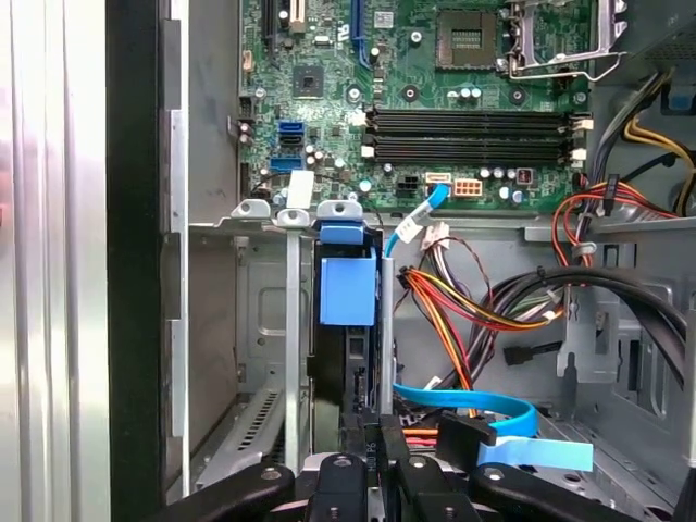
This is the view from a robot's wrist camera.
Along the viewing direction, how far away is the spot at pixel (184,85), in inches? 6
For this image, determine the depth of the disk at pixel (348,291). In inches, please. 7
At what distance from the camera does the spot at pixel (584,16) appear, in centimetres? 30
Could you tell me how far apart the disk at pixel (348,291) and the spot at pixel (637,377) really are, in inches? 10
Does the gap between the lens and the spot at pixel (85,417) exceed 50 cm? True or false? False
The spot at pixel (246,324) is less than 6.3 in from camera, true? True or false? False
